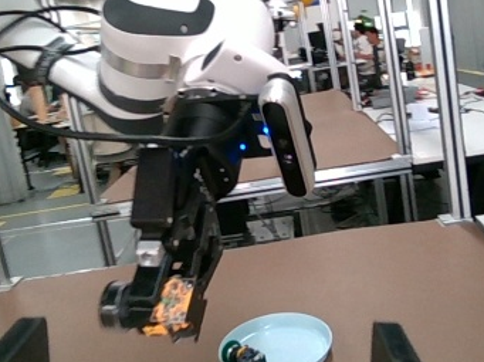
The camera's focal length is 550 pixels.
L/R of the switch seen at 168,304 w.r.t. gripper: left
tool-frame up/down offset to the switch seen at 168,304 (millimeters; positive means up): -109
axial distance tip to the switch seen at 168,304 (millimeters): 265
